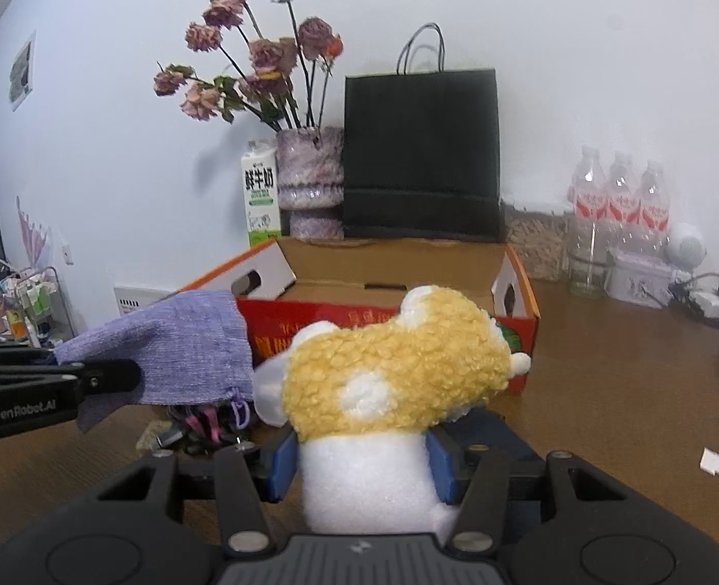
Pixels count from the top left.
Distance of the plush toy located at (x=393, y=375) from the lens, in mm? Roughly 126 millimetres
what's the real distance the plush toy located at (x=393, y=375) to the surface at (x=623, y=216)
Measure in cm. Roughly 59.3 centimetres
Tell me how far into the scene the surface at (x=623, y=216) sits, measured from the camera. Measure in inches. Roughly 20.1 inches
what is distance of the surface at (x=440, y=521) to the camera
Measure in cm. Roughly 9.2 centimetres
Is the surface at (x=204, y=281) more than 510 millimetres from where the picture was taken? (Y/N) N
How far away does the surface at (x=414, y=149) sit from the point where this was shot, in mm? Roughly 568 millimetres
